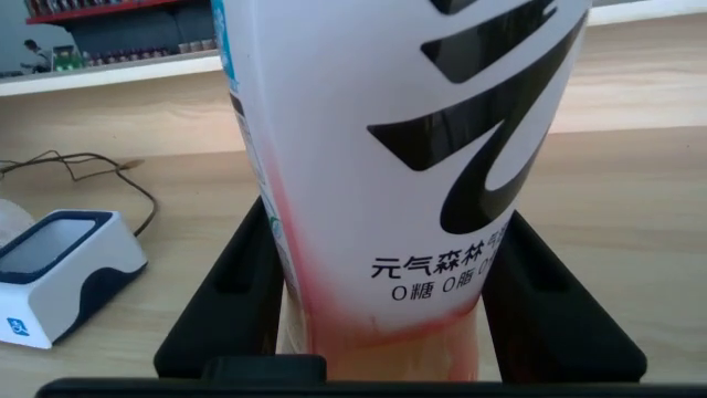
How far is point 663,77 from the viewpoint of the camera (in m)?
0.476

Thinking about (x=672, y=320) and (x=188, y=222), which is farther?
(x=188, y=222)

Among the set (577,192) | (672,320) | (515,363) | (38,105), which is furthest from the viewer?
(38,105)

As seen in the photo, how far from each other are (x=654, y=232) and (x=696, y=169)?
0.146 m

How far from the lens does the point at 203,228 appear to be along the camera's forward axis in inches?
17.31

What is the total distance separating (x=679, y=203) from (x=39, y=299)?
1.921 feet

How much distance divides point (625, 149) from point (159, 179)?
68.5cm

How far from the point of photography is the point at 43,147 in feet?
2.529

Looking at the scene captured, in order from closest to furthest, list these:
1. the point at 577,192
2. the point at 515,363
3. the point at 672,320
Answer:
the point at 515,363 < the point at 672,320 < the point at 577,192

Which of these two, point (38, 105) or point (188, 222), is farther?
point (38, 105)

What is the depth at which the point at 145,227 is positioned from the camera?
18.08 inches

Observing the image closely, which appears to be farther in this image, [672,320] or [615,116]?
[615,116]

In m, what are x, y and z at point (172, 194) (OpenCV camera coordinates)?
(-0.269, -0.009, 0.536)

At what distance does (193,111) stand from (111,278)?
15.13 inches

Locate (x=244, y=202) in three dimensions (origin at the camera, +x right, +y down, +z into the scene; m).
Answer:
(-0.144, 0.004, 0.479)

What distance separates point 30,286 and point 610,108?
693mm

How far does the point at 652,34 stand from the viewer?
0.449 meters

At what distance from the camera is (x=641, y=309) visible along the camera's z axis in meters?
0.259

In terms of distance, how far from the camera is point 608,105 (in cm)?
51.1

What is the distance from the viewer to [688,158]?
16.66 inches

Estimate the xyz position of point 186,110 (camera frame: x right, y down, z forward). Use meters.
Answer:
(-0.299, -0.161, 0.642)

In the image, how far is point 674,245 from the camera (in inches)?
12.25

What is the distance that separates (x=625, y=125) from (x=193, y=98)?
0.692m
